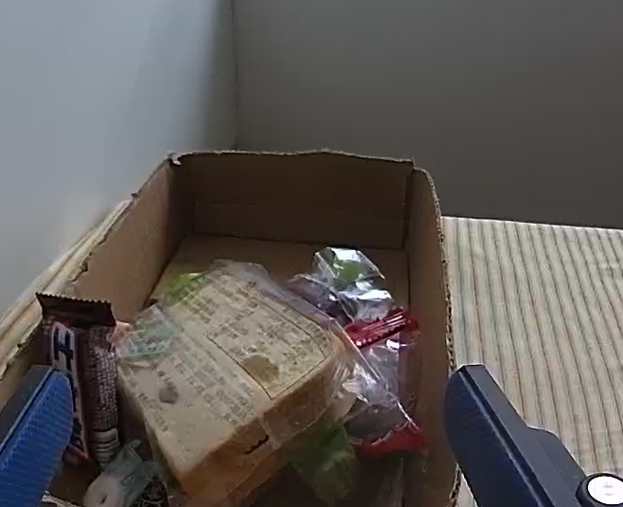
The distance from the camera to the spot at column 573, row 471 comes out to 0.082 m.
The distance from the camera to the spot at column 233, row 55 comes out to 0.774 m.
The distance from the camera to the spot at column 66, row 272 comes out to 0.361 m.
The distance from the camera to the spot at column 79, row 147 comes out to 0.386 m.
